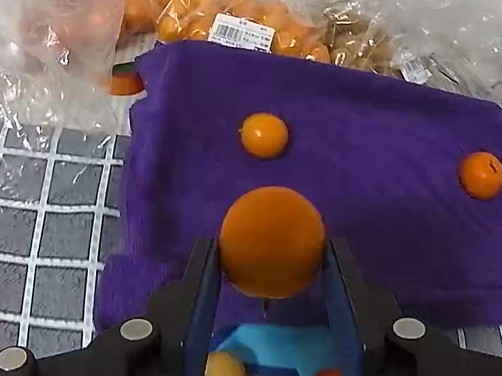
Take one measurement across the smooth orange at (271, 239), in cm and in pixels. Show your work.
Actual size: about 3.3 cm
Edges: (256, 296), (286, 189)
Apparent size = sqrt((286 - 256)^2 + (296 - 189)^2) = 111 px
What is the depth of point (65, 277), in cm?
22.6
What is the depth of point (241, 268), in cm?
11.3
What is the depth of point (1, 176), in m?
0.253
